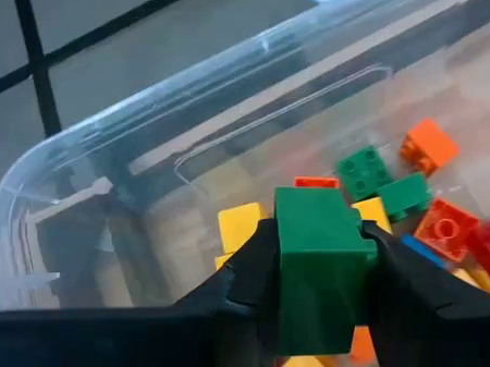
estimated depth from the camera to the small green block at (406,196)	23 centimeters.
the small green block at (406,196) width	3 centimeters.
